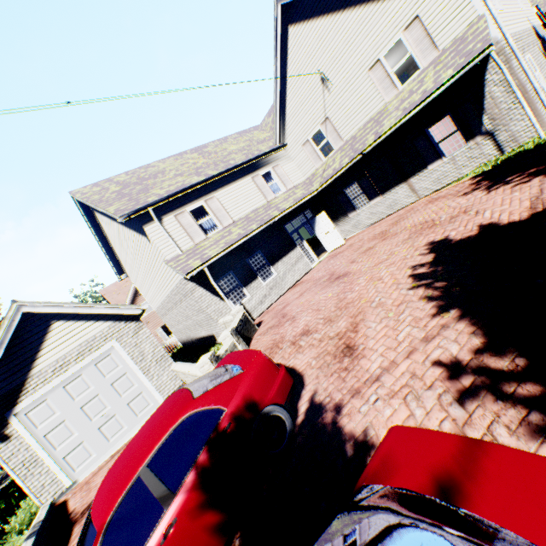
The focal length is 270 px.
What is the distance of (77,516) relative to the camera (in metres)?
7.44

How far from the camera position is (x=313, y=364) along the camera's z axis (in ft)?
17.0

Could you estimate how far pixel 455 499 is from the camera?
1304mm

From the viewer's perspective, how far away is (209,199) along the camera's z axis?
530 inches

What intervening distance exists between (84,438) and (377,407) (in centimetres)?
1018

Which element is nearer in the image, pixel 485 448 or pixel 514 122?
pixel 485 448

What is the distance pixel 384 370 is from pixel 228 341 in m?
4.99

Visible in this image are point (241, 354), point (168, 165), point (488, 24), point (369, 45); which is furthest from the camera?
point (168, 165)

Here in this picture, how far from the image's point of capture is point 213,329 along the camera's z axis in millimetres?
13031

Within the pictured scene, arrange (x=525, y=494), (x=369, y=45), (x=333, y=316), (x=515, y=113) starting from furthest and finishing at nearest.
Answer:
(x=369, y=45)
(x=515, y=113)
(x=333, y=316)
(x=525, y=494)

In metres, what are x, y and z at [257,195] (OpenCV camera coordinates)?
(-0.87, -4.27, 15.09)

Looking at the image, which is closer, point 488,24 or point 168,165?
point 488,24

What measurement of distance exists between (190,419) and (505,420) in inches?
136

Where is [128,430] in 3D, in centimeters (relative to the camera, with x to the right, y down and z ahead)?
(-515, 561, 973)

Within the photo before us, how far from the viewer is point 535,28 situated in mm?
13188

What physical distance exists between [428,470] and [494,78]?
13095 millimetres

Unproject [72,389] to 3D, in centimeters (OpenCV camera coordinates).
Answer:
(-682, 396, 927)

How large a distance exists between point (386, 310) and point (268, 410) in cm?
275

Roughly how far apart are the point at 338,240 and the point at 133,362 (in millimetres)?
11981

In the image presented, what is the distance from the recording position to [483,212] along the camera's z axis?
6.23m

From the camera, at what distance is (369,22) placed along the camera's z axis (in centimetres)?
1090

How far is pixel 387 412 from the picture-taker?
3369 millimetres

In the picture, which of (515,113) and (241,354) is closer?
(241,354)
